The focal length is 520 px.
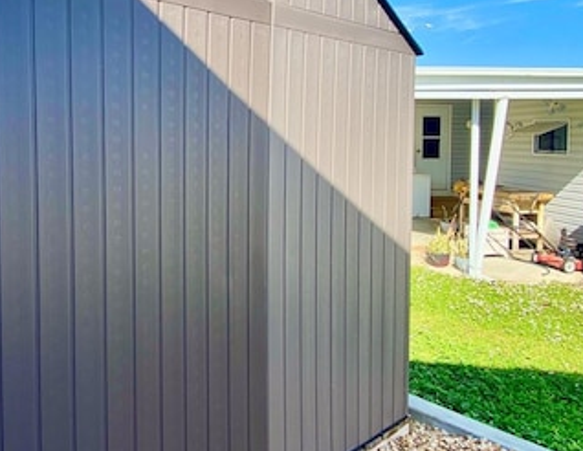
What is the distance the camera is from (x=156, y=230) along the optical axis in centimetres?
192

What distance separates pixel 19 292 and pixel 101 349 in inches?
15.2

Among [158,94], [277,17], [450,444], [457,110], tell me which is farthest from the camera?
[457,110]

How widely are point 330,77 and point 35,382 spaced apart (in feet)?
6.33

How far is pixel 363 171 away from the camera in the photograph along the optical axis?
300 centimetres

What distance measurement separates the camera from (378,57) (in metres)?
2.99

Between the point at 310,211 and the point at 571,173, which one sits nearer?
the point at 310,211

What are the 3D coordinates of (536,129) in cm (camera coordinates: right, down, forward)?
(429, -178, 985)

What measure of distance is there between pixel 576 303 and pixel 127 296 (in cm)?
644

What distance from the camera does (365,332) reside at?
315cm

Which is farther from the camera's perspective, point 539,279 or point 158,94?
point 539,279

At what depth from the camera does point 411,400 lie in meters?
3.93

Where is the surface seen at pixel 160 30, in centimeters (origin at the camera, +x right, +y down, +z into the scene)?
(-49, -73, 183)

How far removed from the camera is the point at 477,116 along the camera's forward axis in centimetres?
790

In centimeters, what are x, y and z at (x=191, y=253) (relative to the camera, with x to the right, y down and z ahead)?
(-41, 11, 206)

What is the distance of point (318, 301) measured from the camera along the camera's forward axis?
2777 mm

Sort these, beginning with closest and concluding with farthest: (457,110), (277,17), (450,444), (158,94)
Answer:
(158,94) → (277,17) → (450,444) → (457,110)

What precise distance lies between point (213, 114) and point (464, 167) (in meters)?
11.8

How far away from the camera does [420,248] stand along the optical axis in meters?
9.45

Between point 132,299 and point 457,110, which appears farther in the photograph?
point 457,110

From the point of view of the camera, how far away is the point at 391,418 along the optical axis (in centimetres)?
348

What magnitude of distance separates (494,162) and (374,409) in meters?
5.21

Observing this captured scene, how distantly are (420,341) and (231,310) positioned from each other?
3576mm
